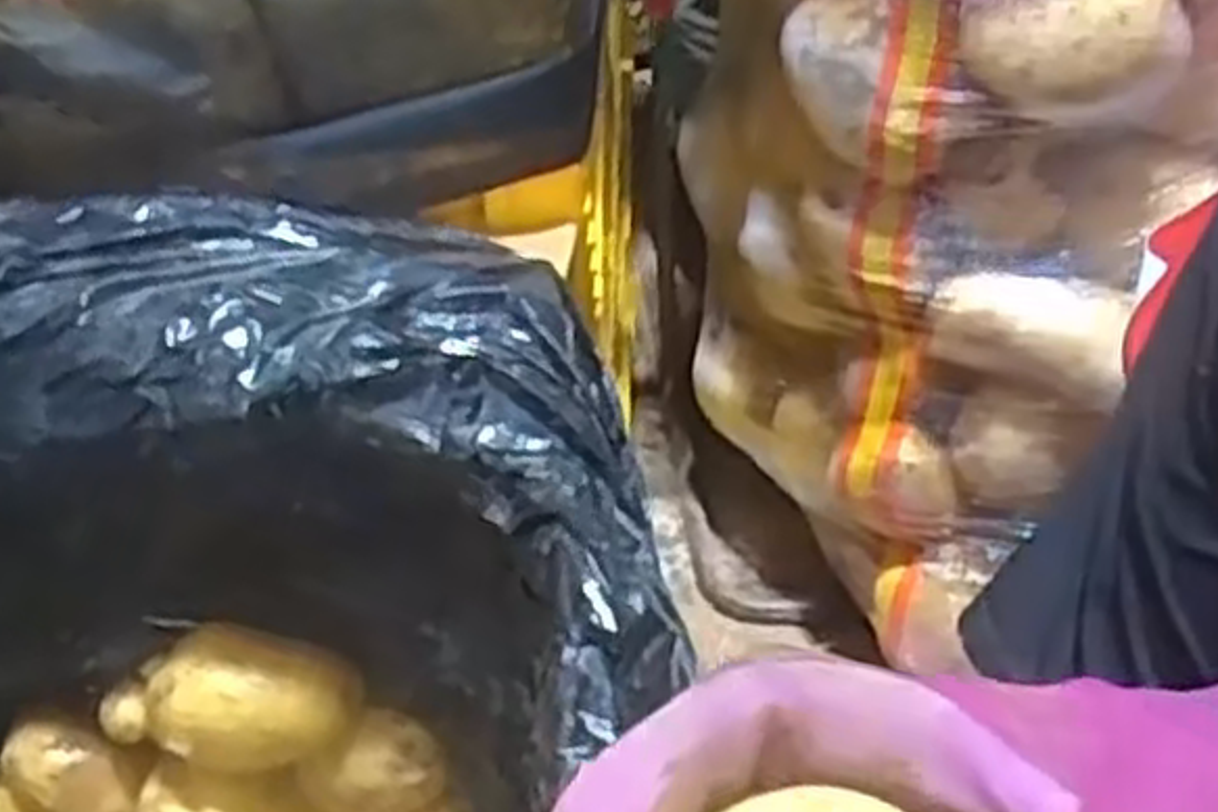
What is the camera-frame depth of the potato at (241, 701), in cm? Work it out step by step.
Edge pixels: (145, 701), (363, 701)
Real size parallel to the image plane ≈ 8.5 cm
Size in the image = 363 - 145 = 218 px
Focal length ≈ 1460 px
Depth = focal length × real size / size in the image = 1460 × 8.5 / 218 = 56.9 cm
